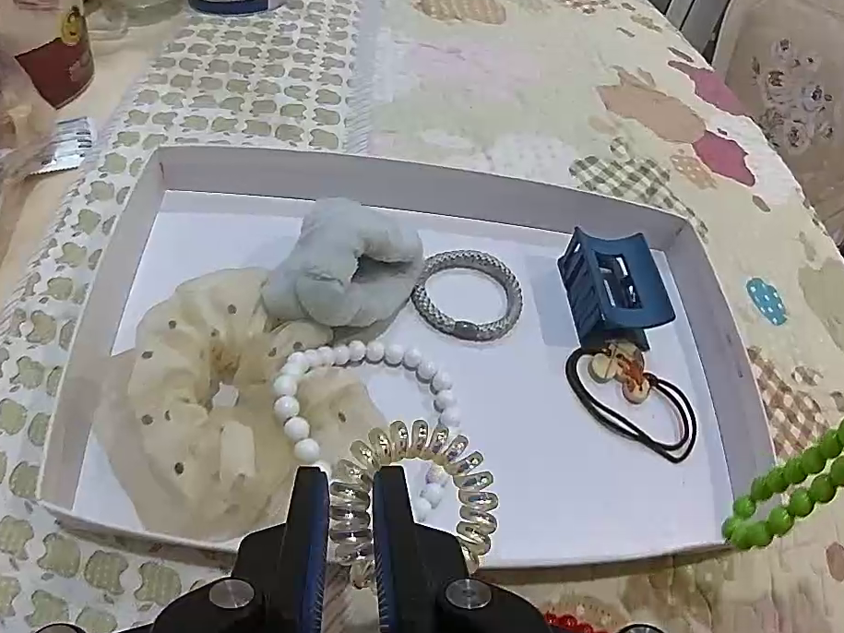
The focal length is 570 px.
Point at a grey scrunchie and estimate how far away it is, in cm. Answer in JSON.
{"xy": [342, 271], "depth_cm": 22.9}
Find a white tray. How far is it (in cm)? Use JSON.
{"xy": [711, 292], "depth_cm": 29.5}
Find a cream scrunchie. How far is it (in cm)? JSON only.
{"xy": [205, 401], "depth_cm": 21.8}
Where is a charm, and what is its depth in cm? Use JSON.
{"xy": [629, 391], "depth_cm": 27.0}
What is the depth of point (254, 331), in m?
0.243
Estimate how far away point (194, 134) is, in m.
0.355
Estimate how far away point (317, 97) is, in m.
0.389
